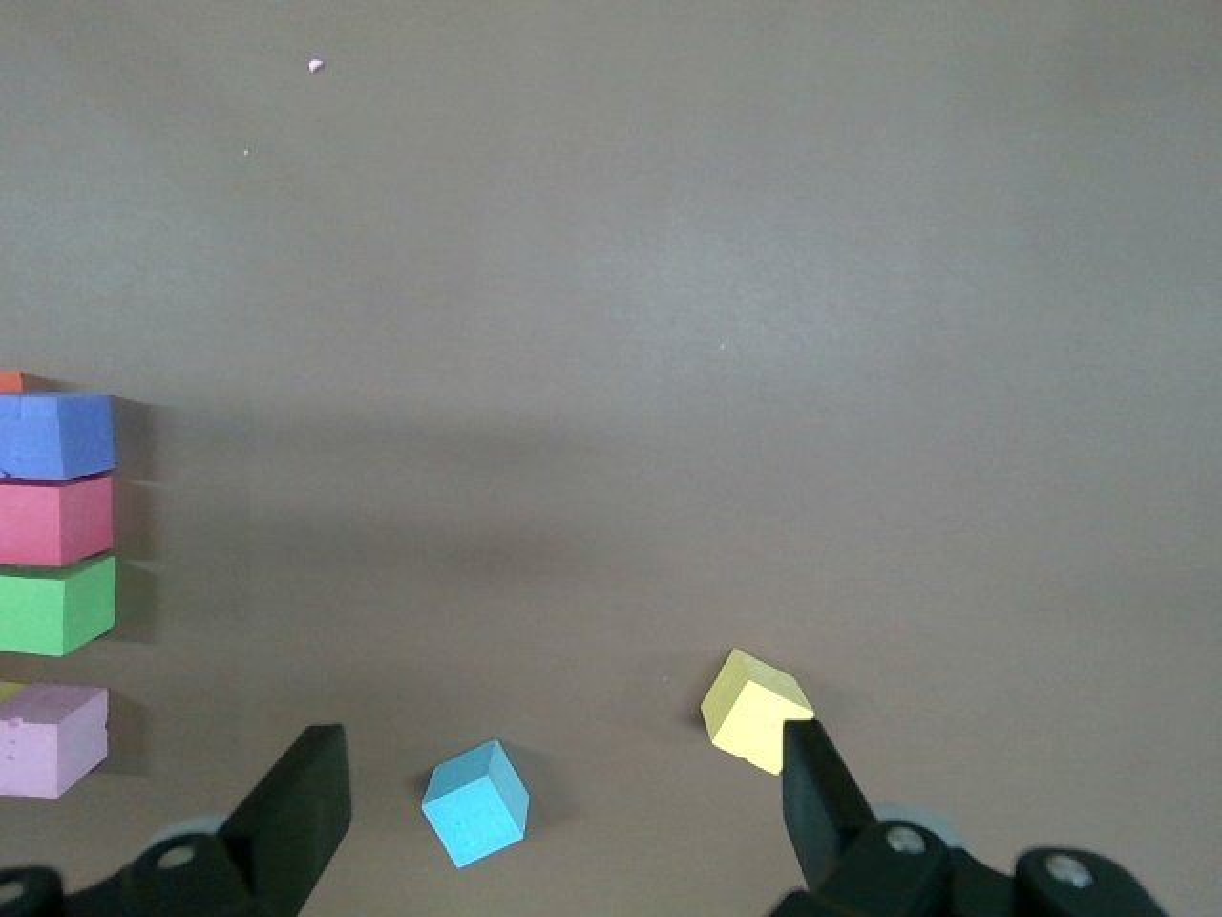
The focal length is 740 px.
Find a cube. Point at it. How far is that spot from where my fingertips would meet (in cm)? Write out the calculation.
Where the fingertips would meet: pixel (567, 730), depth ≈ 16.4 cm
Cube: pixel (478, 801), depth ≈ 56.5 cm
Forward = object depth - fingertip depth = 56.5 - 16.4 = 40.1 cm
Right of the fingertips ≈ -9.5 cm
Down from the fingertips ≈ 20.1 cm
Straight-line distance = √(forward² + right² + down²) = √(40.1² + (-9.5)² + 20.1²) = 45.9 cm
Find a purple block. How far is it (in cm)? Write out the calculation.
Location: (52, 725)
Edges: (54, 684), (54, 797)
Size in pixels = 797 - 684 = 113 px
True size ≈ 8.9 cm
Depth = focal length × true size / size in pixels = 740 × 8.9 / 113 = 58.3 cm
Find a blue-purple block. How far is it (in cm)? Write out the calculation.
Location: (58, 434)
Edges: (58, 392), (58, 480)
Size in pixels = 480 - 392 = 88 px
True size ≈ 6.3 cm
Depth = focal length × true size / size in pixels = 740 × 6.3 / 88 = 53.0 cm
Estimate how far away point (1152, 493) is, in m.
0.593
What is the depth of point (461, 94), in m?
0.547
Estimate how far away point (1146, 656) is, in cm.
61.4
